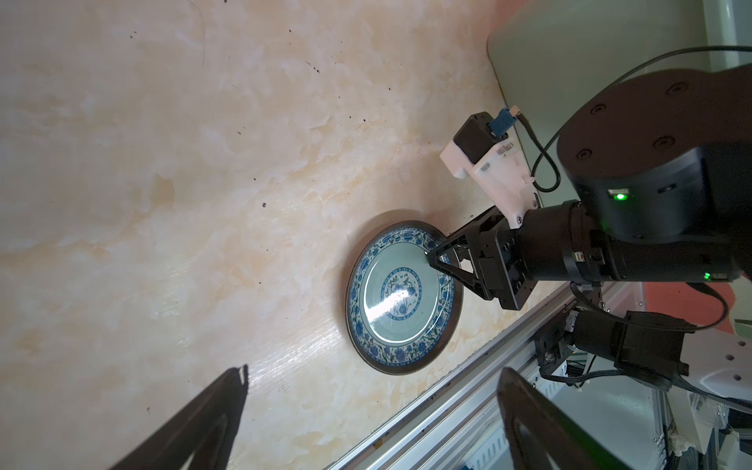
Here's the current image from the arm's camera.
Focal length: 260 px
am i left of the teal patterned plate located at (403, 297)
Format: JSON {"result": true}
Along the approach direction, how far is the teal patterned plate located at (403, 297) past the fingertips? In inches, please. Format: JSON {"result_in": 6.5}
